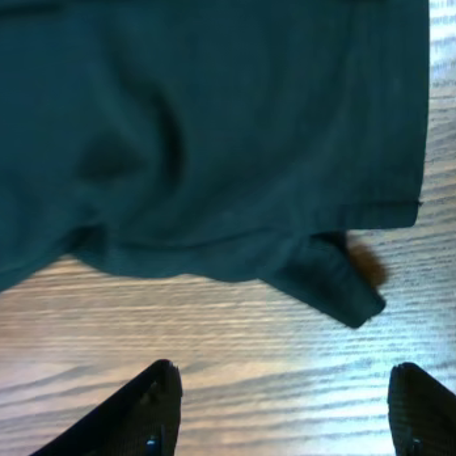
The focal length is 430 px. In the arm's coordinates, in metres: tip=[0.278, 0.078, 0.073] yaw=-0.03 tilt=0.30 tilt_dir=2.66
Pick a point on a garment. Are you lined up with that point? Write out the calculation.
Garment: at (157, 134)
Where the gripper would land: (339, 260)
Error right in the image ≈ -0.078 m
Error up in the image ≈ 0.047 m
Image right, in the arm's axes = (cos(yaw), sin(yaw)) = (cos(-0.03), sin(-0.03)) = (1.000, -0.030)
Image up, in the arm's axes = (-sin(yaw), cos(yaw)) = (0.030, 1.000)
Move = error right × image right + error up × image up = -0.078 × (1.000, -0.030) + 0.047 × (0.030, 1.000) = (-0.077, 0.049) m
Goal = tip + move = (0.278, 0.078) + (-0.077, 0.049) = (0.201, 0.127) m
Distance to move = √((-0.077)² + 0.049²) = 0.091 m
Lined up (within 0.02 m)? 0.091 ≥ 0.02, so no
